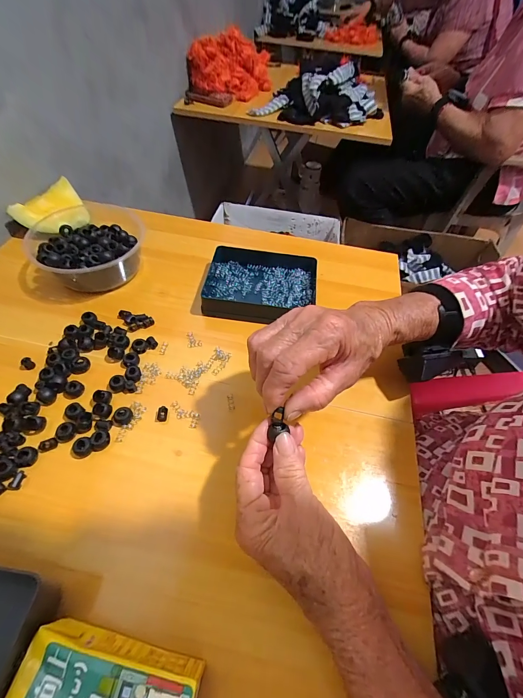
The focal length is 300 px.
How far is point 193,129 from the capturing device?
1.089 meters

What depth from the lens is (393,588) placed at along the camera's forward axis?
246 mm

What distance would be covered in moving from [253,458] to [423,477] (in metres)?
0.199

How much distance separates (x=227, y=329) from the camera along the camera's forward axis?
1.296 ft

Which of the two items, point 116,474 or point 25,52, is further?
point 25,52

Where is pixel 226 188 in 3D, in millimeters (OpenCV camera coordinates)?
(-176, -797, 1517)

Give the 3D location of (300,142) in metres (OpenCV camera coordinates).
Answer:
(0.137, -0.733, 1.082)

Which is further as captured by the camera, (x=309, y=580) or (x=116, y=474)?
(x=116, y=474)

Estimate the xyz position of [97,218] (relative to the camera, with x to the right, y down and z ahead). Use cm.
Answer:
(-25.8, -20.5, 47.9)

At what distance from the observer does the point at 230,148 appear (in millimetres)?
1249

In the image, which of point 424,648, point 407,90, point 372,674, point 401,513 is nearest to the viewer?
point 372,674

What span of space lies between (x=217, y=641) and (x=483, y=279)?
393 millimetres

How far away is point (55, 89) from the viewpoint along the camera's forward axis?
513 mm

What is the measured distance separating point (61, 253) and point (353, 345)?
0.362 metres

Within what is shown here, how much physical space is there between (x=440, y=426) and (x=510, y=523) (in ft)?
0.599

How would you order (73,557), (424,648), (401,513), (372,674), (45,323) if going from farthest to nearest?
(45,323) → (401,513) → (73,557) → (424,648) → (372,674)

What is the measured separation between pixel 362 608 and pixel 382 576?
88 mm

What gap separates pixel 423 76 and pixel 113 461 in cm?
115.6

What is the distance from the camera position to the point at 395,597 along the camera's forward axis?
242mm

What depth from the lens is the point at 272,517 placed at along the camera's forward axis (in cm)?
21.0

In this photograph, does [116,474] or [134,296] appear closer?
[116,474]

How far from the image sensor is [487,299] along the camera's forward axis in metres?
0.302

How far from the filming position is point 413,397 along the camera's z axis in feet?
1.186
